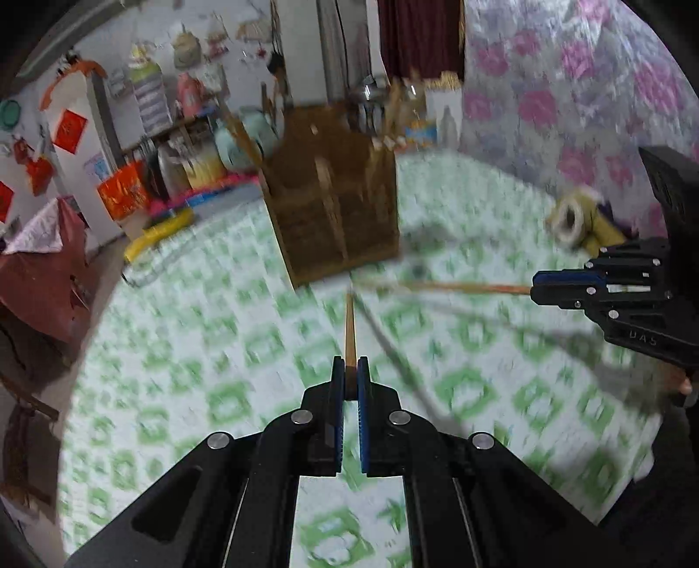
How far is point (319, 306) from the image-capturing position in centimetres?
29.5

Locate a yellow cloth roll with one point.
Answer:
(581, 218)

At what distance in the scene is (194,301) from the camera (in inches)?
12.90

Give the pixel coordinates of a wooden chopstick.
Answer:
(349,326)

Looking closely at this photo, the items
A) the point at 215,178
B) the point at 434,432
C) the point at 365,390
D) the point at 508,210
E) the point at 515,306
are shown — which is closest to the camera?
the point at 434,432

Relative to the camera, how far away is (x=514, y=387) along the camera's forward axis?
0.190m

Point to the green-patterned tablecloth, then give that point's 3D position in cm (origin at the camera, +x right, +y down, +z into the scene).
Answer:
(218,349), at (-14.3, 5.6, 26.0)

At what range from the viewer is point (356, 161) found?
305mm

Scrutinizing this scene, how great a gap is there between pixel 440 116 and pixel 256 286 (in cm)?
94.2

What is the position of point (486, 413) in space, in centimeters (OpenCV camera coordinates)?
(10.7, 9.2, 17.9)

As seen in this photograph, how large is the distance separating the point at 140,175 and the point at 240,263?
5.697ft

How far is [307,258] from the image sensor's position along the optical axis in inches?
11.71

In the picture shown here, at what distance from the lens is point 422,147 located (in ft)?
2.466

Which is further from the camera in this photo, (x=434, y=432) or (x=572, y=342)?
(x=572, y=342)

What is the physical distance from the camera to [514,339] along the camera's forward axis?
0.226m

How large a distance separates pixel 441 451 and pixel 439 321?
0.206 metres

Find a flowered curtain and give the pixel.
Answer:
[568, 88]

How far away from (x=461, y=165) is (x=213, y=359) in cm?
72.3

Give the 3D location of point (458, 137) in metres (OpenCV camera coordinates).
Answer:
(0.379, -0.563, 0.769)

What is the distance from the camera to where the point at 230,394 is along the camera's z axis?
0.217 metres

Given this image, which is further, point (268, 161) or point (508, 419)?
point (268, 161)

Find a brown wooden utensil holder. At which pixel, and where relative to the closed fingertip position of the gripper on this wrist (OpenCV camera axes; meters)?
[336,209], offset (-0.015, -0.128, 0.145)
